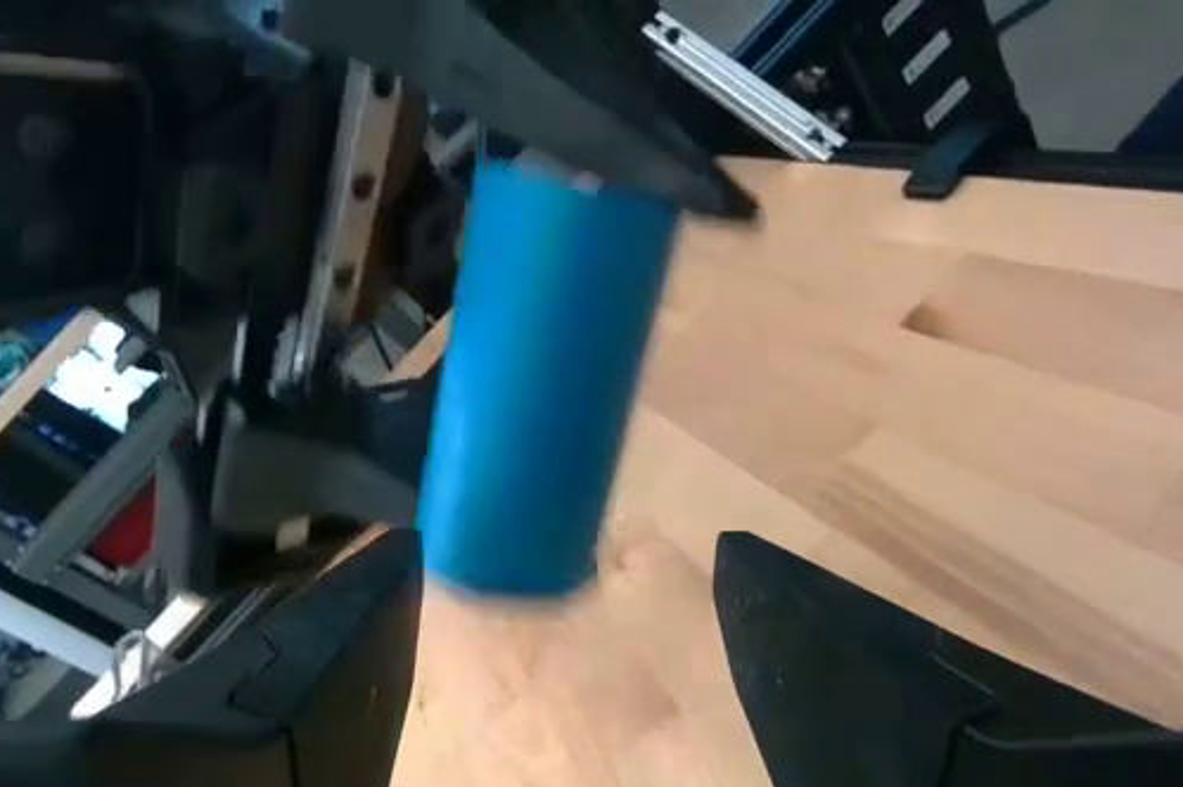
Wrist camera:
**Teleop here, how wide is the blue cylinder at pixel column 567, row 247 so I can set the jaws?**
Close to 2.7 cm.

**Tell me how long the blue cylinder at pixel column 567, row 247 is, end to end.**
It's about 5.8 cm long.

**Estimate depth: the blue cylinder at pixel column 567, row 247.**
Approximately 9.8 cm.

